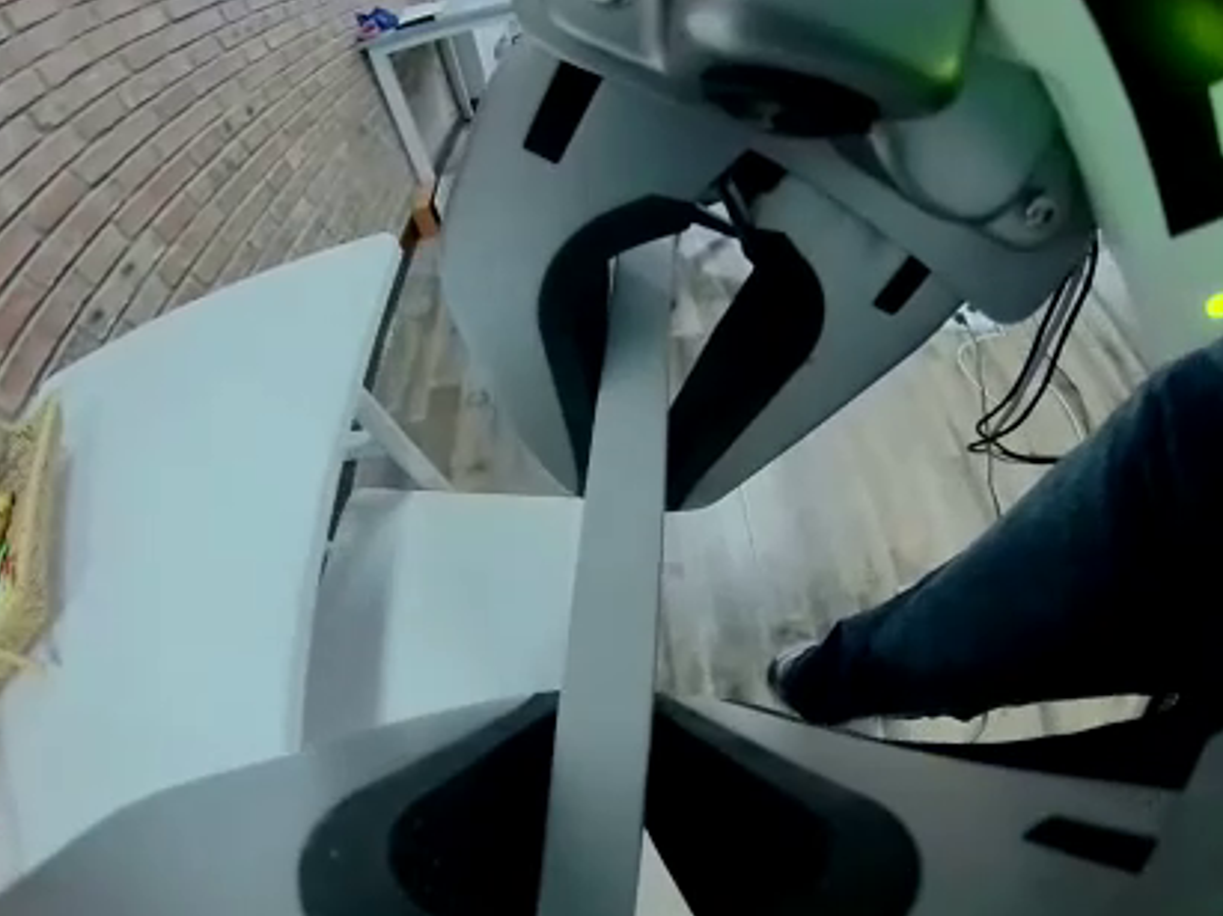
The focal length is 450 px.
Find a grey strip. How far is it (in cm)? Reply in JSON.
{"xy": [611, 539], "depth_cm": 9.9}
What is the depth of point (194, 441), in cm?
25.3
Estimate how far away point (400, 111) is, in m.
1.416
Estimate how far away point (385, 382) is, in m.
1.293
